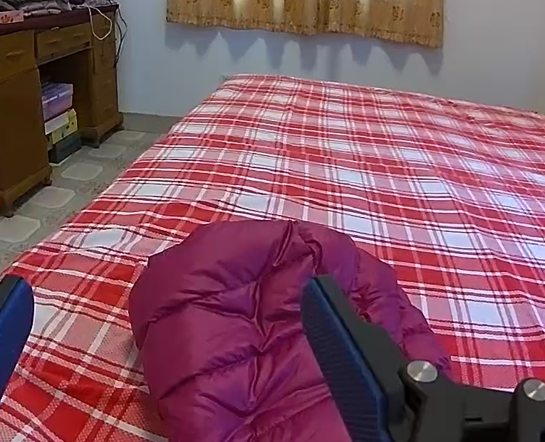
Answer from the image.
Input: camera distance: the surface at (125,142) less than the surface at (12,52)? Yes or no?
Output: no
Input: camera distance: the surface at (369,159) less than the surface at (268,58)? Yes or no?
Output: yes
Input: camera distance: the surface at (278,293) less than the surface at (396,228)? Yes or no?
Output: yes
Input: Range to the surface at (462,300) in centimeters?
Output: It's about 46.6cm away.
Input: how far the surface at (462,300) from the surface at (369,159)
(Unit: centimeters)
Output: roughly 38.8cm
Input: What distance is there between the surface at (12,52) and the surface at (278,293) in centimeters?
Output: That's roughly 143.2cm.
